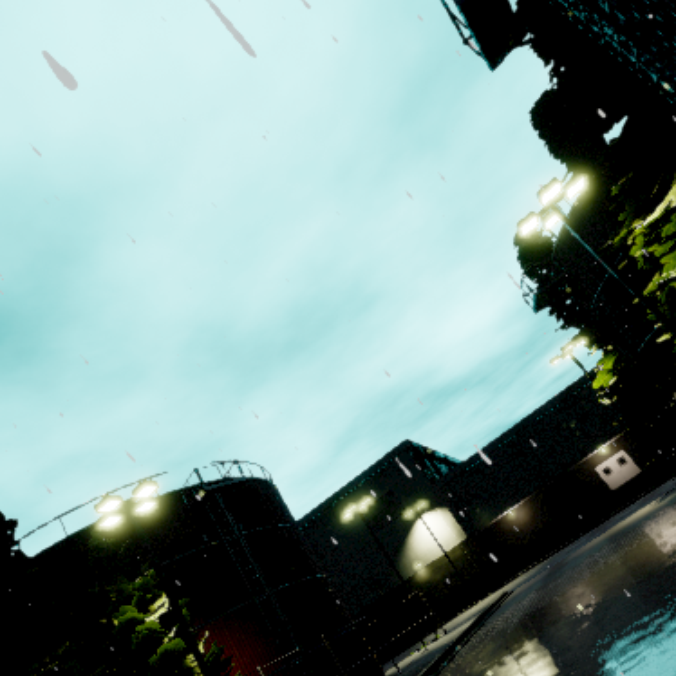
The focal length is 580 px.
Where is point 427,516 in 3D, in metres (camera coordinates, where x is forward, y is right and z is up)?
(53.43, 8.51, -17.28)

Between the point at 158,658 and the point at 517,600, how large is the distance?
652 inches

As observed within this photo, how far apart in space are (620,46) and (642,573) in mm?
10792

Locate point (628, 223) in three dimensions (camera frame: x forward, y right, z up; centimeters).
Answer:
(1979, 950, 357)

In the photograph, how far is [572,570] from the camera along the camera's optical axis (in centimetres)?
2353

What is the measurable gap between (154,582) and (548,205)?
18.9m

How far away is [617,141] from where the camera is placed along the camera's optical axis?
18.8 m

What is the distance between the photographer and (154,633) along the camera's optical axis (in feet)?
60.7

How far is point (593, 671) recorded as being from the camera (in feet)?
23.1

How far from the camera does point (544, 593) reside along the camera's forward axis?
21.0 metres

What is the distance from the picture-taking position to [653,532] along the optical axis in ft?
60.0

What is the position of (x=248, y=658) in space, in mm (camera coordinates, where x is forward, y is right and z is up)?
(22437, -3738, -13445)

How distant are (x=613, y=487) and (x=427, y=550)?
17.9 m

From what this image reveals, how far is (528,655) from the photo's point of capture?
10939 millimetres

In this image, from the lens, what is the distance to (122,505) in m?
19.1

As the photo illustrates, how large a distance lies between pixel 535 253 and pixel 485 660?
94.2ft

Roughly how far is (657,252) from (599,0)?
8.41m

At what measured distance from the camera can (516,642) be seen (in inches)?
536
